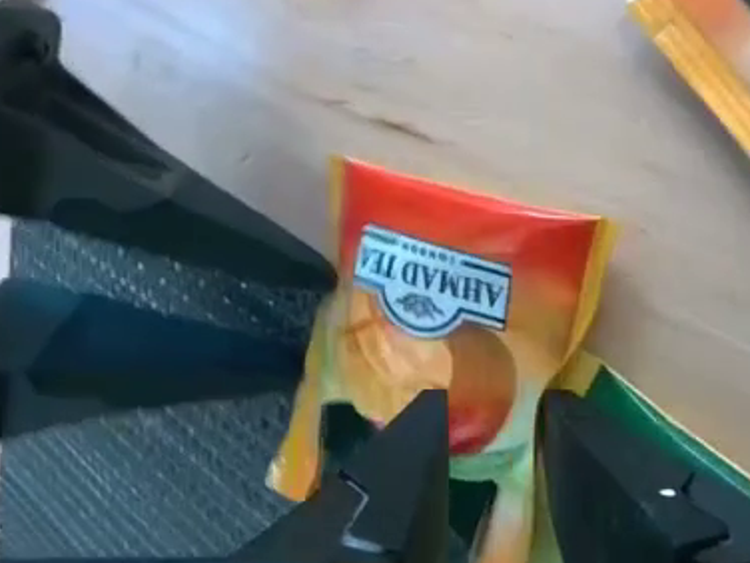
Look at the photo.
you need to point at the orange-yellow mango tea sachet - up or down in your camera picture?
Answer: up
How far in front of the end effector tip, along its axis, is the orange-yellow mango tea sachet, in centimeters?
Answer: 1.4 cm
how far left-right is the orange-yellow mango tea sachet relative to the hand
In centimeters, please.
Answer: 0.8 cm to the left
